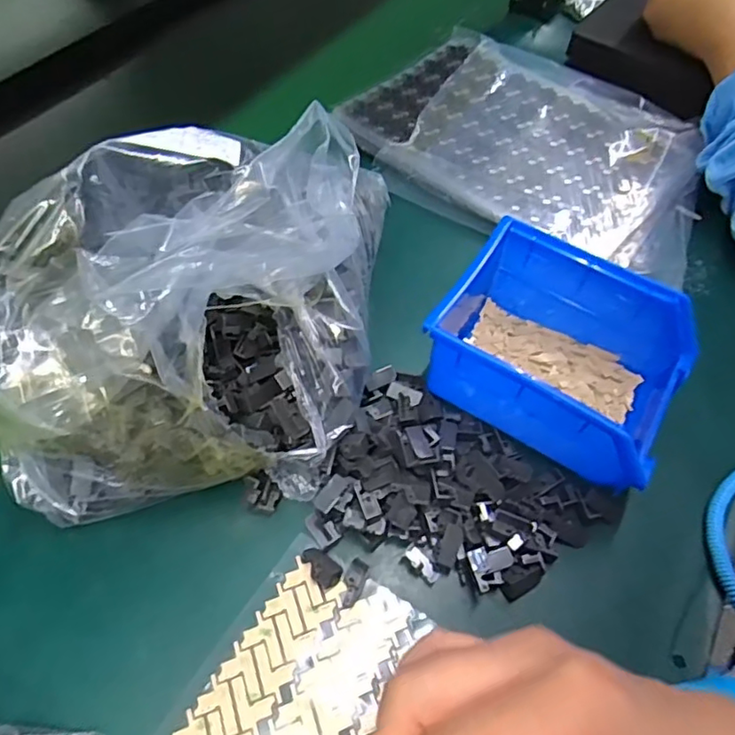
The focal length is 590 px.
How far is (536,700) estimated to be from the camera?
0.497 feet

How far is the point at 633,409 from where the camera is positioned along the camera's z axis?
1.207 feet

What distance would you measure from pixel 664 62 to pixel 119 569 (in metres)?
0.59

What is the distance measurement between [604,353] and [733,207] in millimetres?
183

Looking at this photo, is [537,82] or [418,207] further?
[537,82]

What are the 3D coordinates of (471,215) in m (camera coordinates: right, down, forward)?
(0.079, -0.115, 0.448)

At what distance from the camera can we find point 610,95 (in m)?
0.54

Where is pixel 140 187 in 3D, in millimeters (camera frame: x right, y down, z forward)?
(-112, -88, 291)

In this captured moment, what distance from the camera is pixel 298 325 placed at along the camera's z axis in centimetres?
31.0

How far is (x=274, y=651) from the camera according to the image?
28.6cm

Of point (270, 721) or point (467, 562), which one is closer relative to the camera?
point (270, 721)

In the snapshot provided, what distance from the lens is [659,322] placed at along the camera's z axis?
13.93 inches

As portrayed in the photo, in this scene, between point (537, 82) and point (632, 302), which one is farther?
point (537, 82)

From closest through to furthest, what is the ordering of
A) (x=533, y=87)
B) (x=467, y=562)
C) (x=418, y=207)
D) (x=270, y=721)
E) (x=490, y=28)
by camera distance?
(x=270, y=721), (x=467, y=562), (x=418, y=207), (x=533, y=87), (x=490, y=28)

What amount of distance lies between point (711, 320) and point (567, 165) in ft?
0.54

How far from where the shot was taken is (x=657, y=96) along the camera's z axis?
54.3 cm

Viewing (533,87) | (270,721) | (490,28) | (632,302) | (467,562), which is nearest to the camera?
(270,721)

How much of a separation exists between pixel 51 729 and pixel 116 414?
0.454 ft

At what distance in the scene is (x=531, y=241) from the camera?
0.36 metres

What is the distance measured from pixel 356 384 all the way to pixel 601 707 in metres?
0.20

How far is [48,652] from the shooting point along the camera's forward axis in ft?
0.92

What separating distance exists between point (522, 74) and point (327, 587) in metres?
0.48

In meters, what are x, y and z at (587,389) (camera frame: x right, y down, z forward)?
(0.139, 0.014, 0.374)
